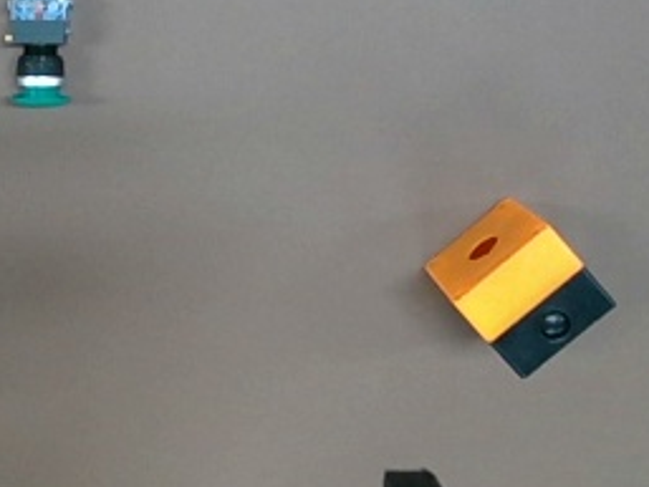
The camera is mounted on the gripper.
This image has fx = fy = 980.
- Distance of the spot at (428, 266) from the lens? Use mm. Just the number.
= 662
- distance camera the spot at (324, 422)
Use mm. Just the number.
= 686
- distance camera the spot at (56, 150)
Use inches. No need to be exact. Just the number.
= 24
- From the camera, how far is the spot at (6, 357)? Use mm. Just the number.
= 642
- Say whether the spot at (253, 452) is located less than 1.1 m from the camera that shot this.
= Yes.
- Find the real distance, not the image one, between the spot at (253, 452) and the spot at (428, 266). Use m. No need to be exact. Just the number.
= 0.17
